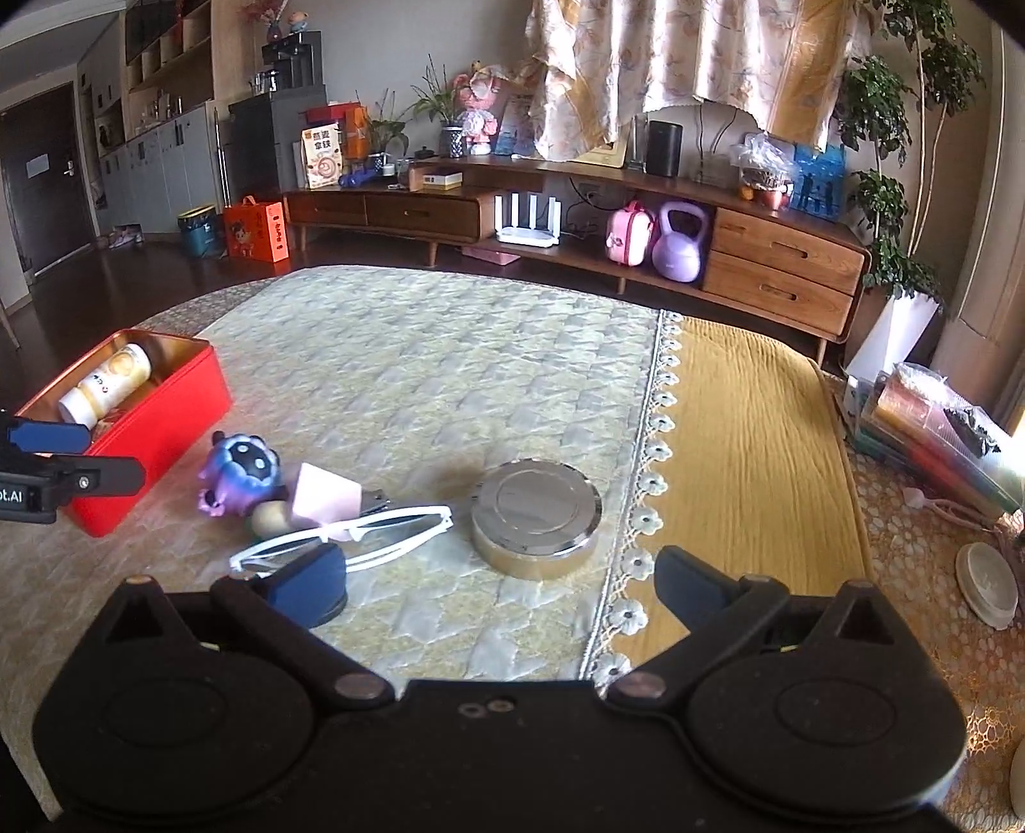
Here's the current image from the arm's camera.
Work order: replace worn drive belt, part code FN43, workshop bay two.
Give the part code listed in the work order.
FN43
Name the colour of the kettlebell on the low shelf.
The kettlebell is light purple.
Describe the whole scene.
In the foreground, a dark gripper faces a table covered with a pale quilted cloth, where there are white-framed glasses, a round metal tin, a small toy and a red box holding a bottle. Behind it, a wooden cabinet along the wall holds plants, a white router and various household items. A patterned curtain and a tall leafy plant are on the right side of the room.
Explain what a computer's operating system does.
An operating system manages a computer's hardware and lets other programs run on it.
Does the width of the round metal tin @ (535, 516) exceed 10 centimeters?
no
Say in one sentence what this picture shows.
A black gripper is held over a cloth-covered table with a few small objects on it, in a living room with a long wooden cabinet.
